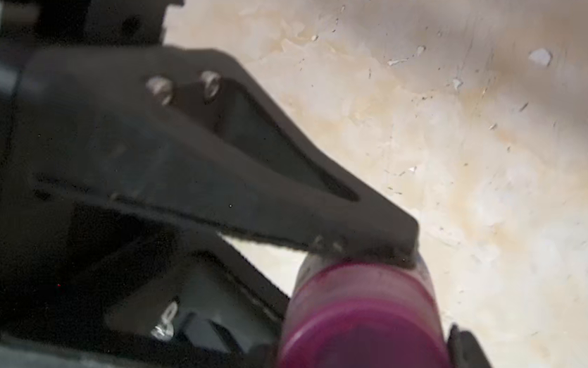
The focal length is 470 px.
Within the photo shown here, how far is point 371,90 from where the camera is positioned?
1.109 ft

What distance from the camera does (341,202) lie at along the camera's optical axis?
101 mm

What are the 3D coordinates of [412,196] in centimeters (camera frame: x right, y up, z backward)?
(8.0, -0.6, -31.5)

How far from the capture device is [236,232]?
0.096 meters

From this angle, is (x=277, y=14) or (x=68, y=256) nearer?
(x=68, y=256)

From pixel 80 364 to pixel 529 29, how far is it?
0.955ft

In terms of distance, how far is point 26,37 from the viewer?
10.1 cm

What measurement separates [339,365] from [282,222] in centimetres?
2.5

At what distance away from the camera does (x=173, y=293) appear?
0.467 feet

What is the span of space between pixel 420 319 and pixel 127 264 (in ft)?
0.267

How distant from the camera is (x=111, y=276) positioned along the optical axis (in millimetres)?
130

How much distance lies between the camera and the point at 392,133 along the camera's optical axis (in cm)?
32.6

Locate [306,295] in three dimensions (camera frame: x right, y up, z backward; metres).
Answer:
(0.003, -0.019, -0.097)

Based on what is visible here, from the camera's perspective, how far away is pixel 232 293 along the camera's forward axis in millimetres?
140

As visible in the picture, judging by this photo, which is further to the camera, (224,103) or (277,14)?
(277,14)

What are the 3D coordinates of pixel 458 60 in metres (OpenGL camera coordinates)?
(0.114, 0.079, -0.305)

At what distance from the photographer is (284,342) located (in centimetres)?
9.3

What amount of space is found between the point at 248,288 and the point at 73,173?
6.0 centimetres

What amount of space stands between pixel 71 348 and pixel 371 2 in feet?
0.999

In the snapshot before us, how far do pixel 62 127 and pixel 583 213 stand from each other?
0.270 metres
